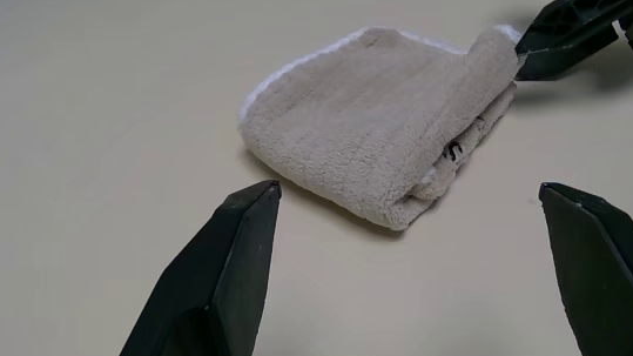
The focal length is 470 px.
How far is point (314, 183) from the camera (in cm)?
25.4
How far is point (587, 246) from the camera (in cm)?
9.6
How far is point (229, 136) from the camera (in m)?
0.324
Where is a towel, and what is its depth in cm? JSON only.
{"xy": [372, 121], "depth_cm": 26.8}
